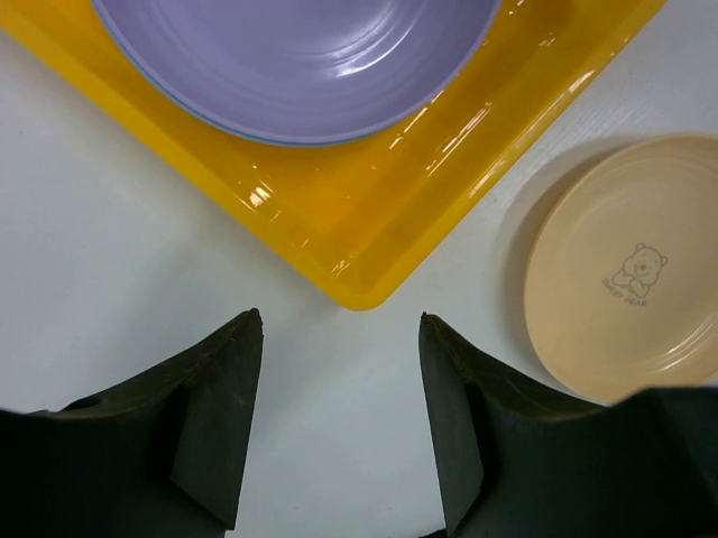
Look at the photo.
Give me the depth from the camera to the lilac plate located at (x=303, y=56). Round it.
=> It's roughly 0.23 metres from the lens.
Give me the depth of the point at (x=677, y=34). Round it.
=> It's roughly 0.28 metres from the lens.
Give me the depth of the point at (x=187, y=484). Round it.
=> It's roughly 0.08 metres from the lens.
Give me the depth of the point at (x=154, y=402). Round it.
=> It's roughly 0.07 metres from the lens.
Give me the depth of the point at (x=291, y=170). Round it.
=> It's roughly 0.28 metres from the lens.
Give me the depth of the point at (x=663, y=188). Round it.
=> It's roughly 0.31 metres from the lens.
